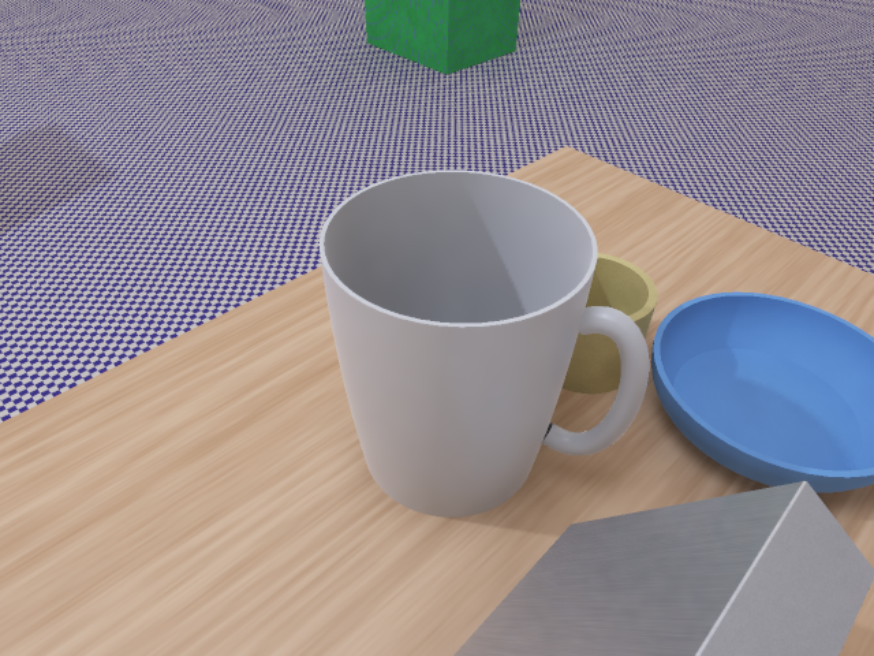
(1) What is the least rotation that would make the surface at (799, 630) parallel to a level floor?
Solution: 34°.
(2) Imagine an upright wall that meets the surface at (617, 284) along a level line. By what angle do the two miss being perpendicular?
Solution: 90°.
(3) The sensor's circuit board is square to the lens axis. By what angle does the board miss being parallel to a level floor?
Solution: 49°.
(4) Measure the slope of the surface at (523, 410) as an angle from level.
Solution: 86°.
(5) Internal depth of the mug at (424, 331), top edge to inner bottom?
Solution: 4.5 in.
